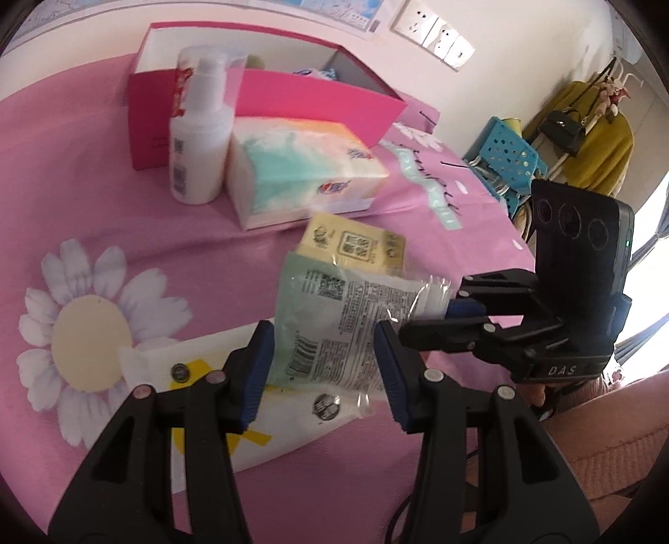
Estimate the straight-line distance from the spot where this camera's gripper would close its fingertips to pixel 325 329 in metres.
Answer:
0.005

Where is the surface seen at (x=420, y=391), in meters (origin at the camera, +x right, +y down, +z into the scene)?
(0.030, 0.040, 0.070)

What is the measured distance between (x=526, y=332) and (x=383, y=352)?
83 millimetres

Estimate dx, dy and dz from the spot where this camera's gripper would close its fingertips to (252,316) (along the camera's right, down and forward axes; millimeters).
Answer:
(-44, -2, 23)

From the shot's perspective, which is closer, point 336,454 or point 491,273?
point 336,454

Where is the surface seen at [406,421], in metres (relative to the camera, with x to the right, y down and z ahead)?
(0.024, 0.046, 0.063)

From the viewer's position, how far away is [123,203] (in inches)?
5.90

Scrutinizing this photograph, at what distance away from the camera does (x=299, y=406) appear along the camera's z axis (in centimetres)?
12.1

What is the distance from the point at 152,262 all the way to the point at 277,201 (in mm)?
94

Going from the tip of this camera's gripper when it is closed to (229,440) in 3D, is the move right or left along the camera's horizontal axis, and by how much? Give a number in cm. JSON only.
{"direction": "left", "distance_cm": 4.7}

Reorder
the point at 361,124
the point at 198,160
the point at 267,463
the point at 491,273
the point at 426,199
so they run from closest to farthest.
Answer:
the point at 267,463 → the point at 198,160 → the point at 491,273 → the point at 361,124 → the point at 426,199

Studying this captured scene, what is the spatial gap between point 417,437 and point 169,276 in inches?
7.93

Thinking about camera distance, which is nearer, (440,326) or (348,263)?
(440,326)

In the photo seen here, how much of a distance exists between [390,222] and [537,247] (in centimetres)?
14.9

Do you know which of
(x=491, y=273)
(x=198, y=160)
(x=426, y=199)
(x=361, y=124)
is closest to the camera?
(x=198, y=160)

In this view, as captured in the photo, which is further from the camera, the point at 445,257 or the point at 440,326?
the point at 445,257

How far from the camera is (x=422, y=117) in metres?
0.523

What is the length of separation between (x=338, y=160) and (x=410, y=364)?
5.94 inches

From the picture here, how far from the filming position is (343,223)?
0.620 feet

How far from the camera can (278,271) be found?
0.581ft

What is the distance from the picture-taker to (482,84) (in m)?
0.495

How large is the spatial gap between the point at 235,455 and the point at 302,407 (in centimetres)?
4.5

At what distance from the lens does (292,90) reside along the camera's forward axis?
0.178m

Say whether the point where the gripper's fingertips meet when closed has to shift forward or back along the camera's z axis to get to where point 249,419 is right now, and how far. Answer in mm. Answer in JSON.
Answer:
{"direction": "back", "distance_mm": 61}

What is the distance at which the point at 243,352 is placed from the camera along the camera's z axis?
92 millimetres

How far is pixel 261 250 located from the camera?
18.0cm

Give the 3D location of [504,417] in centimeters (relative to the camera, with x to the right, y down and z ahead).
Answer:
(5.0, 4.2, 4.8)
